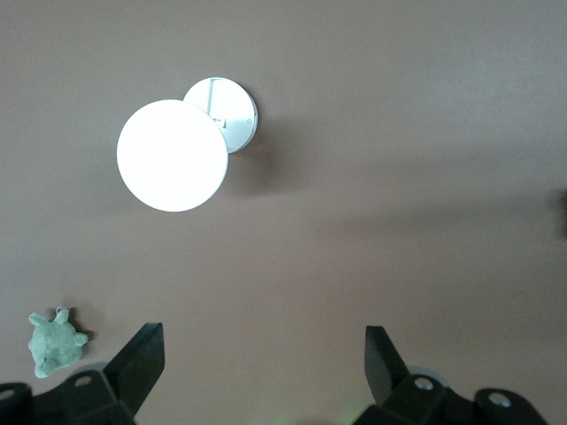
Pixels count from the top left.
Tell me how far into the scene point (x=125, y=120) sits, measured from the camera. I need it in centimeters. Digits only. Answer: 57.3
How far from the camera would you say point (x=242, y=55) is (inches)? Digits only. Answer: 21.4
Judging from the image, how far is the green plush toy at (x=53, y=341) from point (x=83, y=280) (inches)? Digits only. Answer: 4.7
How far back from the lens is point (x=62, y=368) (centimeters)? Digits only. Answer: 68.3
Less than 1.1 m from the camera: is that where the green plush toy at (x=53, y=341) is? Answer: Yep.
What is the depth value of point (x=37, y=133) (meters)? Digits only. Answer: 0.585
